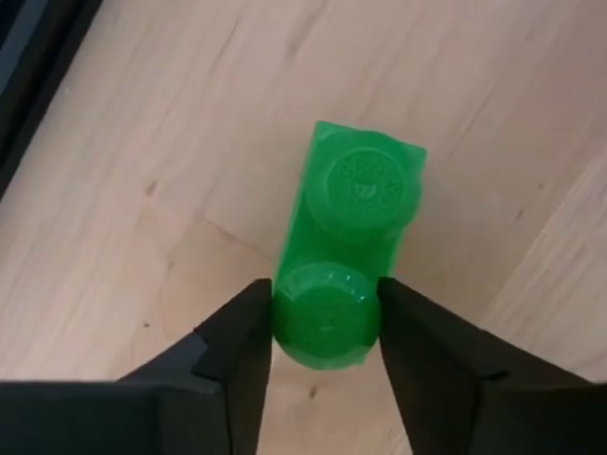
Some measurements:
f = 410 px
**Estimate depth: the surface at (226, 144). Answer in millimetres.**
Depth: 125 mm.

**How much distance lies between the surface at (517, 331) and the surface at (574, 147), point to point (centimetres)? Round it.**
It comes to 6 cm.

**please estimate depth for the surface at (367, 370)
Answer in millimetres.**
Depth: 127 mm.

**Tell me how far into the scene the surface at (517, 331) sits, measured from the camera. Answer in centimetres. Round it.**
Somewhere near 12 cm.

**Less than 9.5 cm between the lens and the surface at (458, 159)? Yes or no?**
No

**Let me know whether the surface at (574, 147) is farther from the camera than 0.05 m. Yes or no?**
Yes

